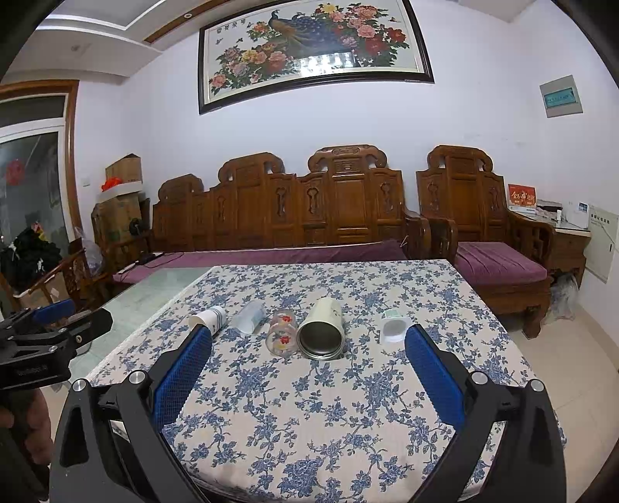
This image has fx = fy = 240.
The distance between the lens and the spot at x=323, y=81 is 131.8 centimeters.
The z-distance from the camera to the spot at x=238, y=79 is 140.2 centimeters.
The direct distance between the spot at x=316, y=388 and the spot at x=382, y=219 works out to 128.6 centimeters.
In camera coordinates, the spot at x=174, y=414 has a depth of 6.6 centimeters.
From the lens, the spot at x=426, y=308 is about 55.8 centimeters away.
